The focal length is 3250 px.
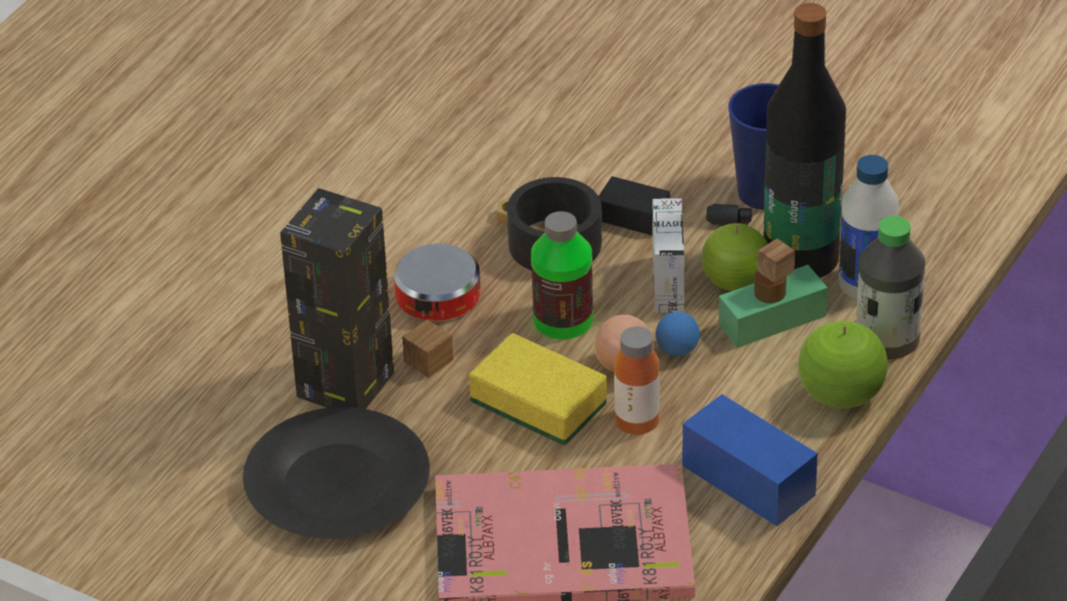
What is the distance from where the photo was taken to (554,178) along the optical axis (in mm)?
3269

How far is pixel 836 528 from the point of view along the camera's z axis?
13.788ft

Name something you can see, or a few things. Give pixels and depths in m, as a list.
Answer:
- block (776, 261): 3.107 m

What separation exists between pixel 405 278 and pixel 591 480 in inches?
12.62

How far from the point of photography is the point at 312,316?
9.918ft

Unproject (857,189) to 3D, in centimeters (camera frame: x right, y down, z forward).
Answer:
(31.1, -10.7, 312.4)

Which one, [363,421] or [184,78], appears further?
[184,78]

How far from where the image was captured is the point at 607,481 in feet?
9.818

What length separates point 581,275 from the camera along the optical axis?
311.6 centimetres

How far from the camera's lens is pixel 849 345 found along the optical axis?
9.948 feet

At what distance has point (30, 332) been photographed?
318.9cm

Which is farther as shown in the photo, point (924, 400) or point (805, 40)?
point (924, 400)

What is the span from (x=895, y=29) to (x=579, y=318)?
596 millimetres

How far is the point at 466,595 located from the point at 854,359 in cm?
43.6

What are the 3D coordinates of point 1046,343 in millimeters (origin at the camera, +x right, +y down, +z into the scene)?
(623, 52, 3951)

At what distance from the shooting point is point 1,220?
3.317m

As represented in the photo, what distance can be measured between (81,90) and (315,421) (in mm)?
602

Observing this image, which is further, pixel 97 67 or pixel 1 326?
pixel 97 67
